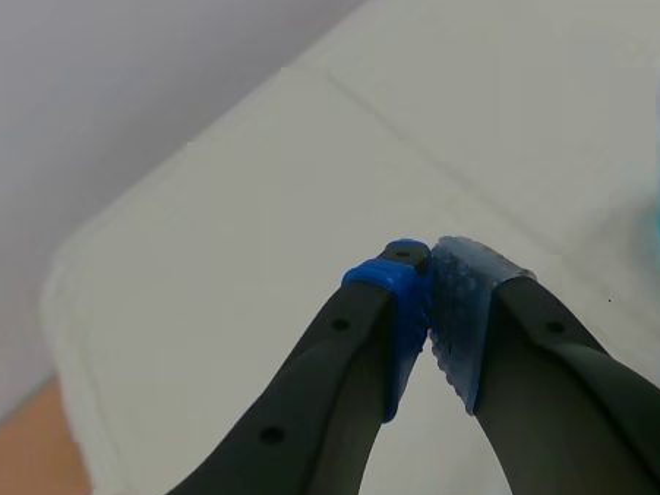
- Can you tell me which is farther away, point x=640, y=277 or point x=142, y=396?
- point x=142, y=396
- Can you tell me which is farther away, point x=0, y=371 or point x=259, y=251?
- point x=0, y=371
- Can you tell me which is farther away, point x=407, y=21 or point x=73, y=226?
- point x=73, y=226
